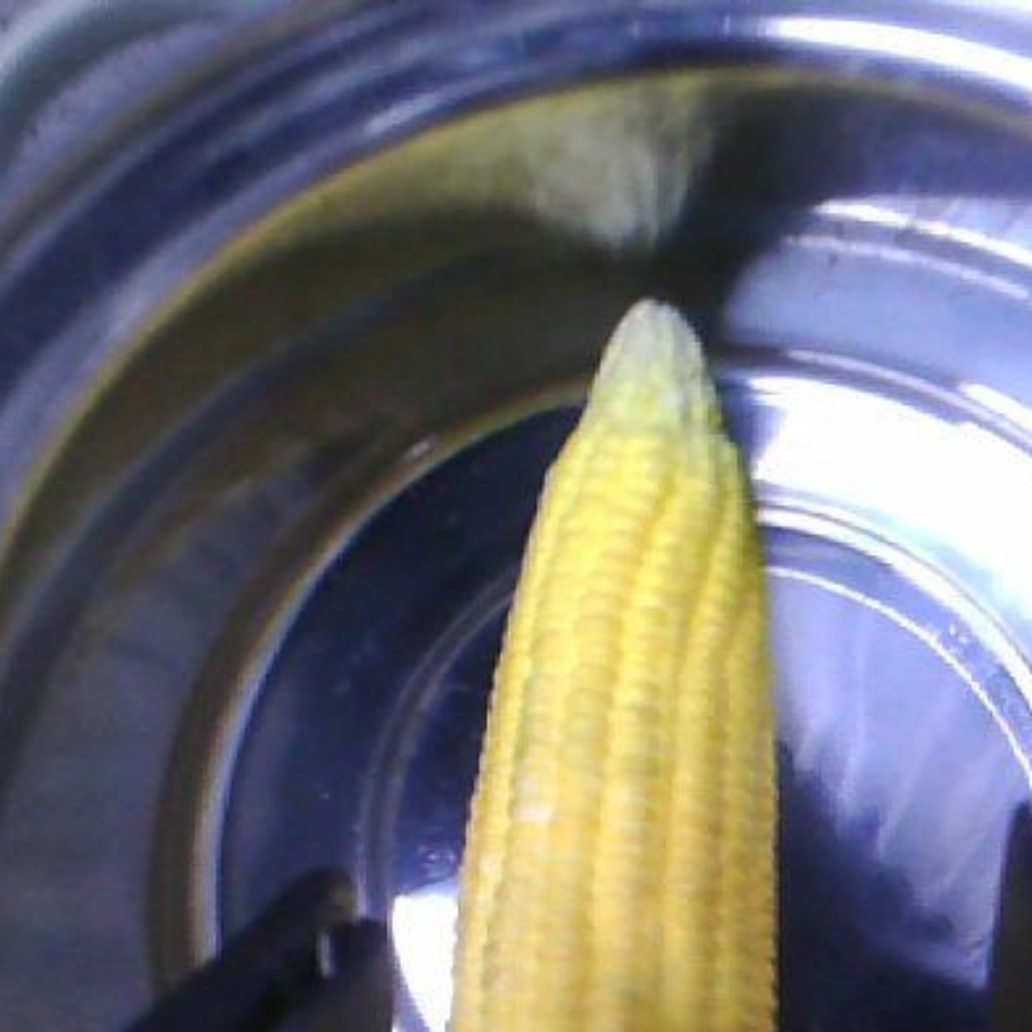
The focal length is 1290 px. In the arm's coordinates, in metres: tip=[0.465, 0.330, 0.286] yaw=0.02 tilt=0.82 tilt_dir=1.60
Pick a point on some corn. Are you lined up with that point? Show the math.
Corn: at (612, 896)
Spot straight below the gripper: (696, 1026)
Gap right in the picture ≈ -0.010 m
Gap up in the picture ≈ 0.015 m
Picture right, in the arm's axes = (cos(yaw), sin(yaw)) = (cos(0.02), sin(0.02)) = (1.000, 0.020)
Picture up, in the arm's axes = (-sin(yaw), cos(yaw)) = (-0.020, 1.000)
Move = gap right × picture right + gap up × picture up = -0.010 × (1.000, 0.020) + 0.015 × (-0.020, 1.000) = (-0.010, 0.015) m
Target = tip + move = (0.465, 0.330) + (-0.010, 0.015) = (0.455, 0.345) m
Distance to move = √((-0.010)² + 0.015²) = 0.018 m
Lined up (within 0.02 m)? 0.018 < 0.02, so yes
